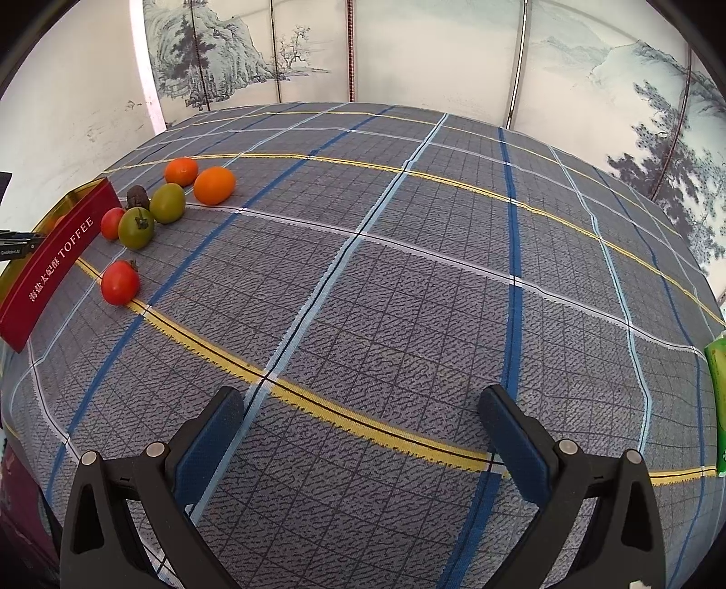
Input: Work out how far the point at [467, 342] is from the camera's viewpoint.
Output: 13.1 cm
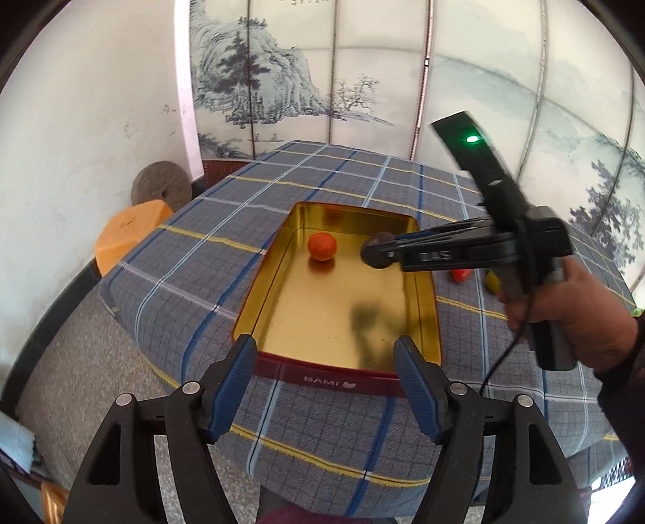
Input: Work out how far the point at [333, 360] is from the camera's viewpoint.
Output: 23.0 cm
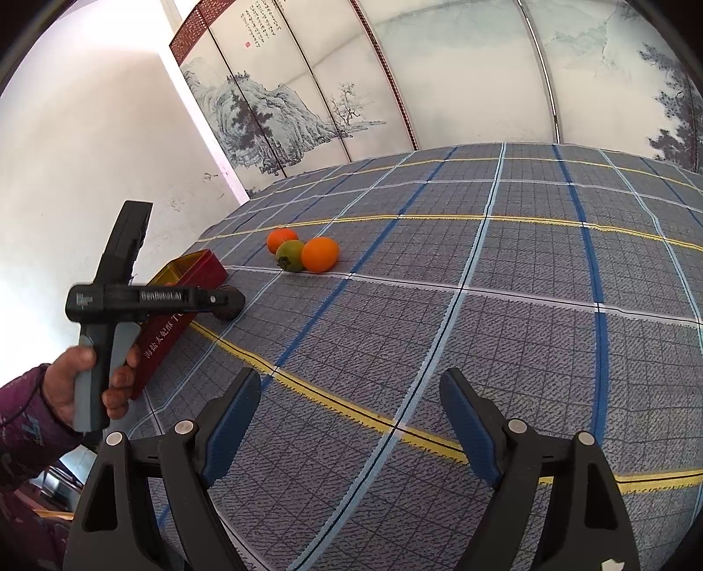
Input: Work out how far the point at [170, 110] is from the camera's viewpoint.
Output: 126.0 cm
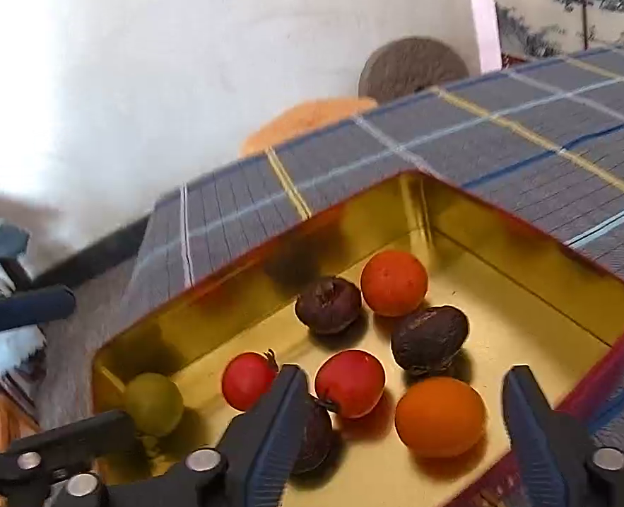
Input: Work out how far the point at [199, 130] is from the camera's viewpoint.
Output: 161.7 cm
